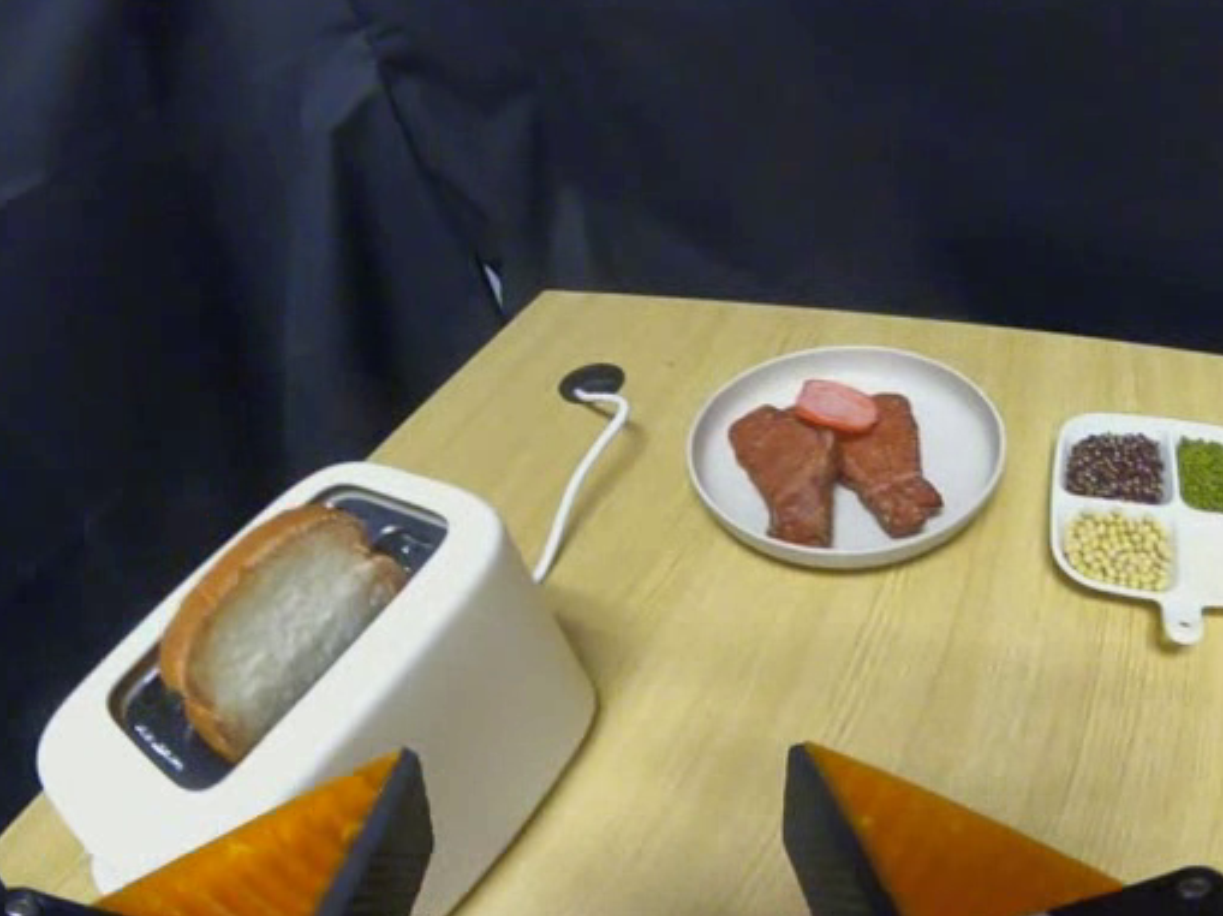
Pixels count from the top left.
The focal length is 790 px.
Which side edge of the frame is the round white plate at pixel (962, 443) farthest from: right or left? left
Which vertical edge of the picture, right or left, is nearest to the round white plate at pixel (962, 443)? right
